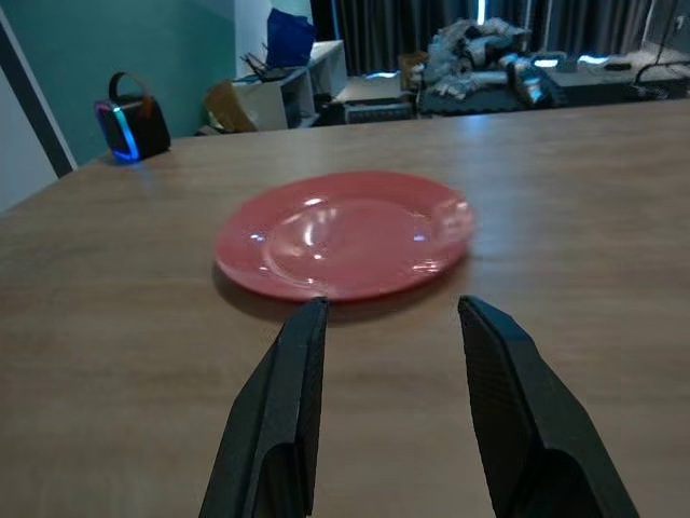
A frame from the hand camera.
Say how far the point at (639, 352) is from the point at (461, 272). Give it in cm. 11.7 cm
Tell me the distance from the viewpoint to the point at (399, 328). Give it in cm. 27.1 cm
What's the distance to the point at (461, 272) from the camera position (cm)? 31.2 cm
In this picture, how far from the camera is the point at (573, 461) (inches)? 2.5 in
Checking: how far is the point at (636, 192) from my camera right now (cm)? 37.9 cm
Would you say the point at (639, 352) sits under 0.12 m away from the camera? no
